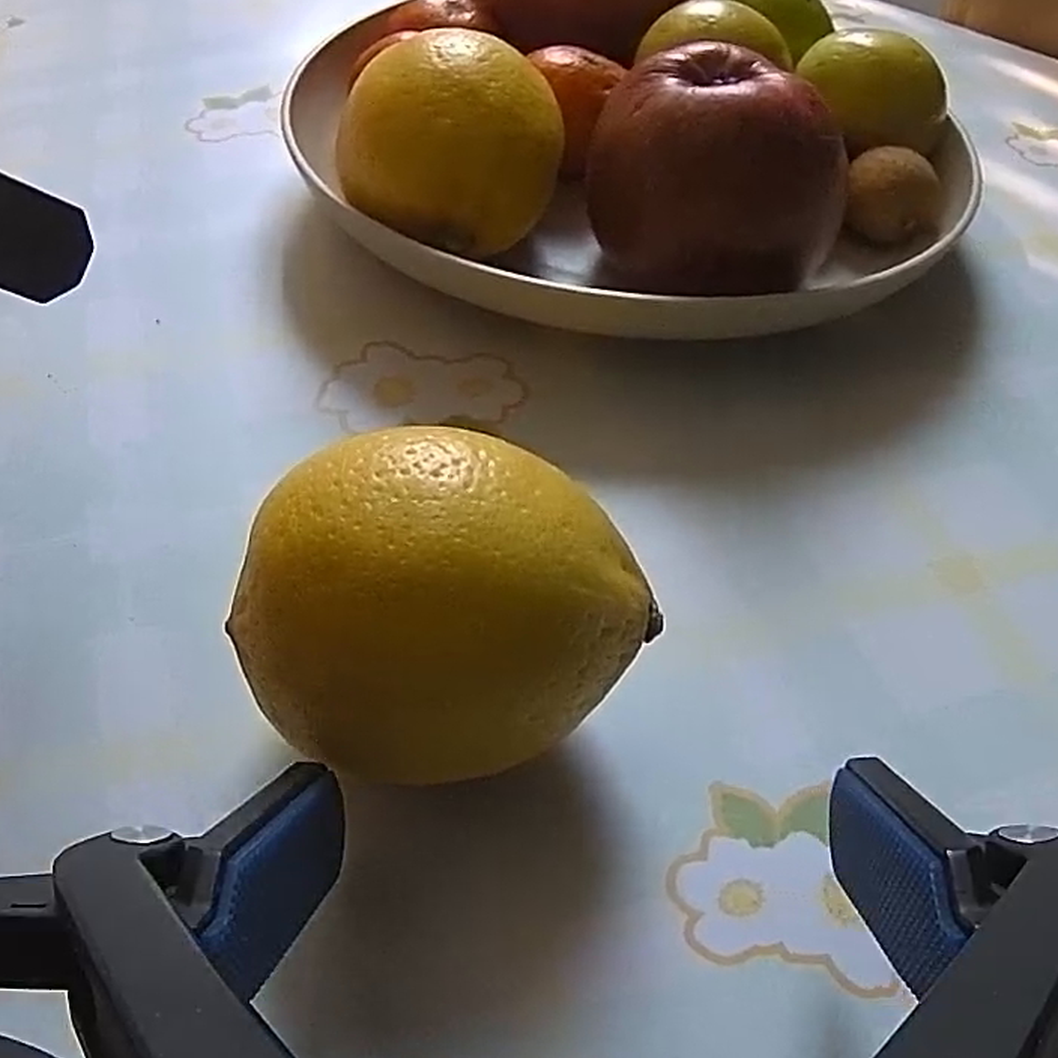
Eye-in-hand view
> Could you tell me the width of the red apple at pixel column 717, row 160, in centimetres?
About 6.1 centimetres
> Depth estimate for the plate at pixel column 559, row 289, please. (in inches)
About 9.3 inches
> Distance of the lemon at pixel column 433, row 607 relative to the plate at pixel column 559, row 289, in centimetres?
About 10.6 centimetres
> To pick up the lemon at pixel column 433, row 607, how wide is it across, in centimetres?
About 5.9 centimetres
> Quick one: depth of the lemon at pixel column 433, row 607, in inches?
About 6.0 inches
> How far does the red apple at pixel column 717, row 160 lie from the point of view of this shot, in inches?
About 9.3 inches
